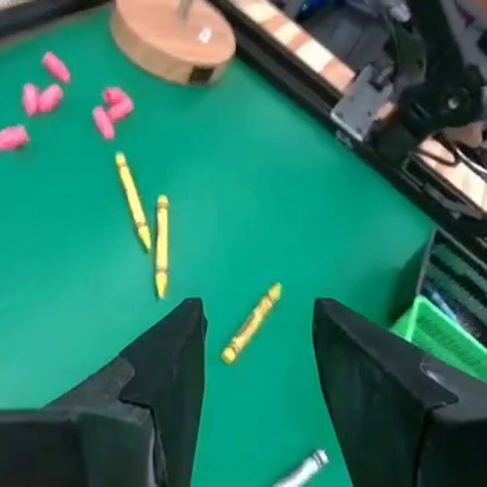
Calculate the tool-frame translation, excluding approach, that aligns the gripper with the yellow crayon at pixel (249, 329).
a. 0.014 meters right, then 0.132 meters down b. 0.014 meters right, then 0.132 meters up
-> a
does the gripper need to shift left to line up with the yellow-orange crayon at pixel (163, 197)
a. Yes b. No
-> a
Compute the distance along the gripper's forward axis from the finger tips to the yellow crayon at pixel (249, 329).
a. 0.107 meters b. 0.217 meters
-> b
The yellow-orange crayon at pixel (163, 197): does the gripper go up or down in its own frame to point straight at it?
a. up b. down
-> b
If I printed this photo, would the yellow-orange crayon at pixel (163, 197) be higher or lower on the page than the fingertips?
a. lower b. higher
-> b
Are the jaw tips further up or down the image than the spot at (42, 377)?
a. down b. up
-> b
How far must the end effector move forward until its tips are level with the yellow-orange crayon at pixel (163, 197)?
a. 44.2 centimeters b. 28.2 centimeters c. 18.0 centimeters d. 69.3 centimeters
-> b
